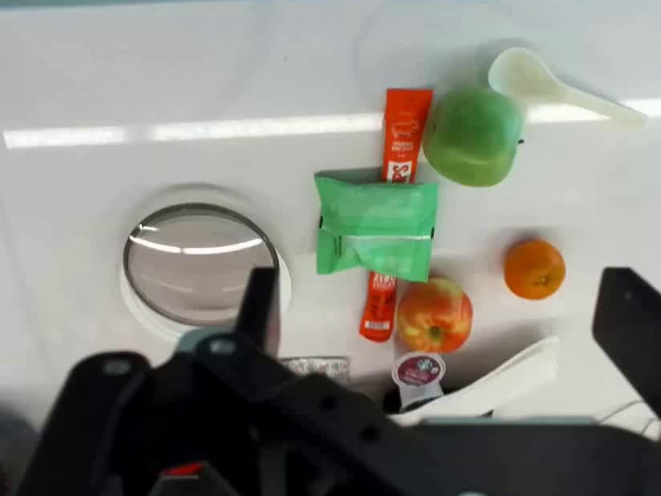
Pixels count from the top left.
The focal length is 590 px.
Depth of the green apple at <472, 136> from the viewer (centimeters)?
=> 43.6 cm
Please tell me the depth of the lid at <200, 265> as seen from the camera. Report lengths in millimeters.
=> 527 mm
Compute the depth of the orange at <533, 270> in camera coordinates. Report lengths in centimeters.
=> 52.2 cm
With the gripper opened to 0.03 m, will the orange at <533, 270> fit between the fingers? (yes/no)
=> No
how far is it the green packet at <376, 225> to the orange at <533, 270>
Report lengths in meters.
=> 0.148 m
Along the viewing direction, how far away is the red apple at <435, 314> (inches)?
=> 21.2 in
